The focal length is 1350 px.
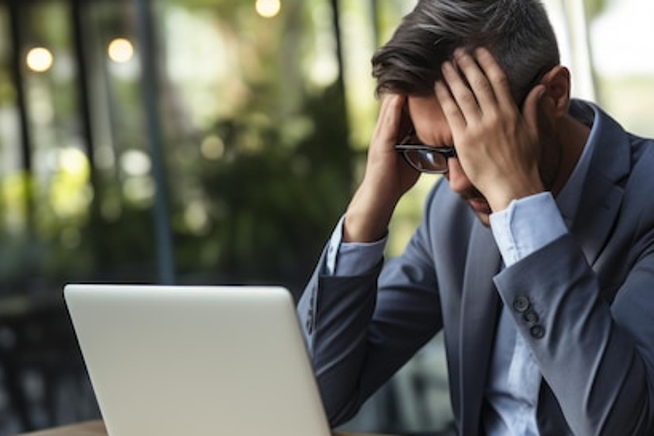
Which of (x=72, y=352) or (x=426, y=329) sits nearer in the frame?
(x=426, y=329)

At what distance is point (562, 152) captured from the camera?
85.8 inches

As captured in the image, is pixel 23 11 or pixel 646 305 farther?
pixel 23 11

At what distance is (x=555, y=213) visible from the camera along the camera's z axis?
1.88 meters

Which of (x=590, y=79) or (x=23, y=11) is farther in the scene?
(x=23, y=11)

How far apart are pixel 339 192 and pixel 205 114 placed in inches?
28.4

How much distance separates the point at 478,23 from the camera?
81.1 inches

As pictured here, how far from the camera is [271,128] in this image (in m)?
5.75

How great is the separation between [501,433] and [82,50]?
13.0ft

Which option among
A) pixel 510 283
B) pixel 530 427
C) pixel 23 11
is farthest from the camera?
pixel 23 11

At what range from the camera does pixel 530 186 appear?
1.94 m

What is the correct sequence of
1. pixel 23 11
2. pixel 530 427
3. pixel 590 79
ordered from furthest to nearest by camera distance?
pixel 23 11 > pixel 590 79 > pixel 530 427

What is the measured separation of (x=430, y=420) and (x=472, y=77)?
356cm

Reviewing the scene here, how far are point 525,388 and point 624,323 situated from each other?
0.32 meters

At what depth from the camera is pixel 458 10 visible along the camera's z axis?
2.06 meters

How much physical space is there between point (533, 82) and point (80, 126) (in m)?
3.97

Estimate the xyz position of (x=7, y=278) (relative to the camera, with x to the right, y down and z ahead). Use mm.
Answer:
(-1347, 256, 5682)

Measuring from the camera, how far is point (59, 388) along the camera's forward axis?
5774 mm

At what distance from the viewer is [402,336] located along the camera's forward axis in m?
2.46

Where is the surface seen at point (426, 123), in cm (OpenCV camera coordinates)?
(15, -15, 209)

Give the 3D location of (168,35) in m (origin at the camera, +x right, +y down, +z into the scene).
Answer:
(-0.69, -0.79, 5.85)

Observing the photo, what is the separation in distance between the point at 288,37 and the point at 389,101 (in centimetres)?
357

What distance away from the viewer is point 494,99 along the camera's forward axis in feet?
6.56
